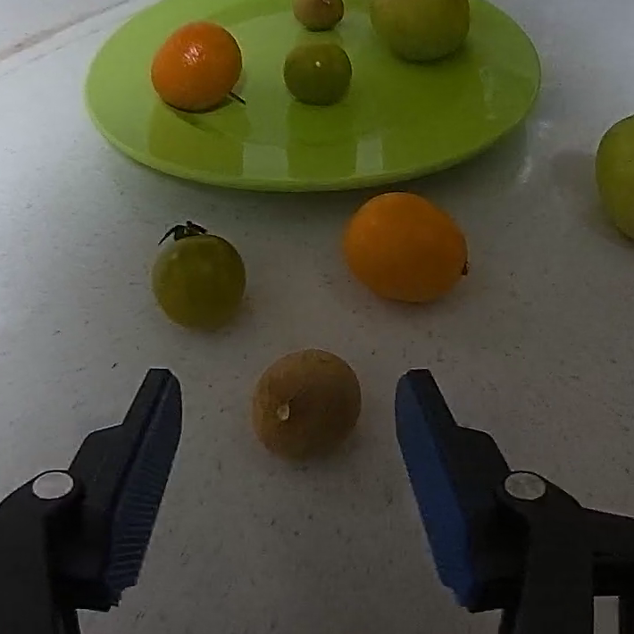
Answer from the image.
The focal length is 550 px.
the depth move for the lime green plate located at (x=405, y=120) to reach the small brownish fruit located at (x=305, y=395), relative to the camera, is closer
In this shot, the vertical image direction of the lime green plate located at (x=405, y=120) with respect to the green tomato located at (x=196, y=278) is up.
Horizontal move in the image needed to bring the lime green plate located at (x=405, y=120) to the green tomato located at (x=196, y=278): left.
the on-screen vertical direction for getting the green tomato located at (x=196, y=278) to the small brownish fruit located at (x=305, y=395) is down
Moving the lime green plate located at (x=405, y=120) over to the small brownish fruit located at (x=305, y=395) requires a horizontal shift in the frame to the left.
